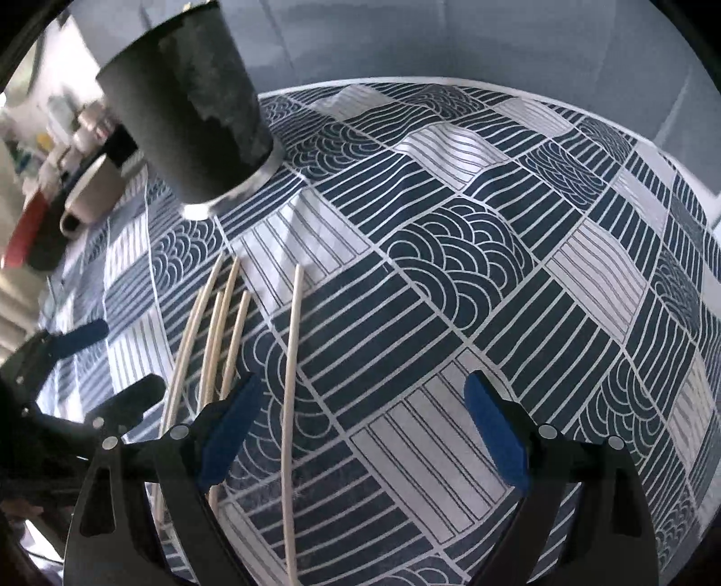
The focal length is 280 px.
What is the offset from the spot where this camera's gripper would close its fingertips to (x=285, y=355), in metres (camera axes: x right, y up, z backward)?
(-0.041, 0.007, -0.013)

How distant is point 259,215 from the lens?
192mm

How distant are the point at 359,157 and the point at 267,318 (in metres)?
0.145

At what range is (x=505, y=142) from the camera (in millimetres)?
196

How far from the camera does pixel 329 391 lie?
0.132 metres

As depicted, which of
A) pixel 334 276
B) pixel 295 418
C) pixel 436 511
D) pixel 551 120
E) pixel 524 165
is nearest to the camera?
pixel 436 511

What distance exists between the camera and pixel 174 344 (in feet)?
0.515

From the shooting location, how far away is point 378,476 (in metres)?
0.110

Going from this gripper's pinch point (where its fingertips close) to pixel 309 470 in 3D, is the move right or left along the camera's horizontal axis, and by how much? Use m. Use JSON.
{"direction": "left", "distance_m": 0.025}

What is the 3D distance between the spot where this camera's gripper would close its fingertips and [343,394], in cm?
1.3

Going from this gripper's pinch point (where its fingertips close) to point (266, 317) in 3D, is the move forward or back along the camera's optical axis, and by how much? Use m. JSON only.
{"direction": "forward", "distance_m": 0.025}

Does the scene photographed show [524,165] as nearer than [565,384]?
No

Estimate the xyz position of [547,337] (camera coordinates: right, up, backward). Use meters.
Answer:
(0.102, -0.020, -0.124)

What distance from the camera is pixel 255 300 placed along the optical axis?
160 mm

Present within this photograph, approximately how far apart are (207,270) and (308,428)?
0.428ft

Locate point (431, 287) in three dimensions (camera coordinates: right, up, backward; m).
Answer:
(0.039, 0.007, -0.147)

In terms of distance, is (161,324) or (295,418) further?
(161,324)

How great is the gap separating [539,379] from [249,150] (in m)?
0.250

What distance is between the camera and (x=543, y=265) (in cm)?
14.2

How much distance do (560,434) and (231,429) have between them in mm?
106

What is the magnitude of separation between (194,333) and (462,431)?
165 millimetres

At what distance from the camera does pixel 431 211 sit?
169 mm

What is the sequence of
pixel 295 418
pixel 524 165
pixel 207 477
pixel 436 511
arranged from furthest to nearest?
1. pixel 524 165
2. pixel 295 418
3. pixel 436 511
4. pixel 207 477

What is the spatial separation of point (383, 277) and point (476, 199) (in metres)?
0.089

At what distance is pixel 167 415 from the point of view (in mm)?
135

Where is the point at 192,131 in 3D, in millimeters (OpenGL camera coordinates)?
(-116, 118, -141)

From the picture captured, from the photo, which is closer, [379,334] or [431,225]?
[379,334]
